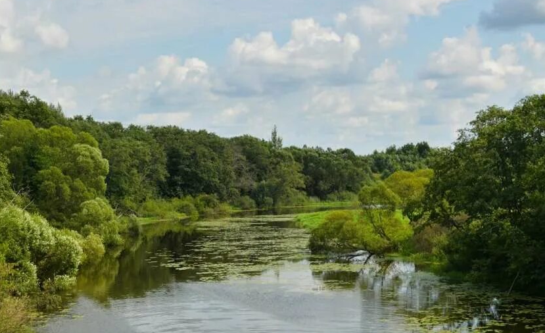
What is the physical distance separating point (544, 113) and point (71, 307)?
22899mm

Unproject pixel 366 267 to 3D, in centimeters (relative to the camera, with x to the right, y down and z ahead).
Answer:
(560, 602, 4042)

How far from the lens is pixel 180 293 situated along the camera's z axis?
105 ft

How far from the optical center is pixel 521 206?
3108 cm

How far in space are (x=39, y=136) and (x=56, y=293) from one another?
27.5m

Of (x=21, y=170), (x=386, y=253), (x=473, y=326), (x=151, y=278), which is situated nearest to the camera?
(x=473, y=326)

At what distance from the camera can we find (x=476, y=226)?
102ft

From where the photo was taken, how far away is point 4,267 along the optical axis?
21.4 metres

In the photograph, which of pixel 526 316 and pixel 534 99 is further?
pixel 534 99

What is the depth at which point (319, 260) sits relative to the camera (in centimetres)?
4331

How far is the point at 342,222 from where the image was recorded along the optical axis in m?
46.6

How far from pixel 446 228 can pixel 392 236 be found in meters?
4.40

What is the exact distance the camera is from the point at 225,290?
107 ft

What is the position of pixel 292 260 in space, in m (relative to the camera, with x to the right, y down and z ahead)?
(1.31, 6.00, 43.48)

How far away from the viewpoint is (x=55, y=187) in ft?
164

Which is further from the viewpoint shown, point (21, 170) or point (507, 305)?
point (21, 170)

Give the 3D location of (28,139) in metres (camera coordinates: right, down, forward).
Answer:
(-20.03, -2.18, 56.10)

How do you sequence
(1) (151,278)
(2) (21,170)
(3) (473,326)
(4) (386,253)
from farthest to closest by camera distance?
(2) (21,170), (4) (386,253), (1) (151,278), (3) (473,326)

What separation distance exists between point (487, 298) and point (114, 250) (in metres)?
31.7

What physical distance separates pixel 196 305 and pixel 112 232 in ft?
84.3

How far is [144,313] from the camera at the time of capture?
27.3 metres

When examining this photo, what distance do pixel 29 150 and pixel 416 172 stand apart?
3078 centimetres

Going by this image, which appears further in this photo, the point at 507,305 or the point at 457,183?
the point at 457,183
